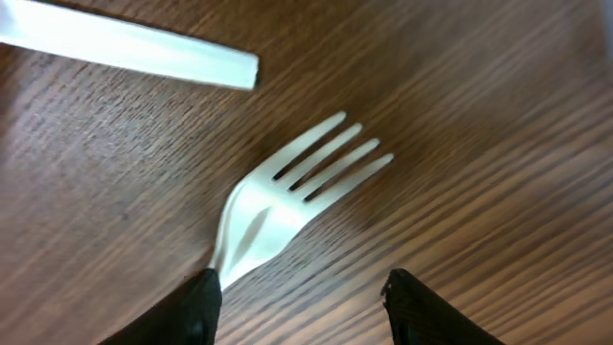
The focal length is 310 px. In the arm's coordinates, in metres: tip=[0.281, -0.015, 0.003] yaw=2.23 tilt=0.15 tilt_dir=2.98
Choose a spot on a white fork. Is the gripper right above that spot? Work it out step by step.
White fork: at (288, 202)
Spot straight below the gripper: (299, 253)
Gap right in the image ~ -0.004 m
Gap up in the image ~ 0.021 m
Image right, in the arm's axes = (cos(yaw), sin(yaw)) = (cos(2.23), sin(2.23)) = (-0.612, 0.790)
Image up, in the arm's axes = (-sin(yaw), cos(yaw)) = (-0.790, -0.612)
Move = gap right * image right + gap up * image up = -0.004 * (-0.612, 0.790) + 0.021 * (-0.790, -0.612) = (-0.014, -0.016) m
New position = tip + move = (0.281, -0.015) + (-0.014, -0.016) = (0.267, -0.031) m
Distance to move = sqrt((-0.014)**2 + (-0.016)**2) = 0.021 m
Lined up (within 0.02 m)? 0.021 >= 0.02, so no
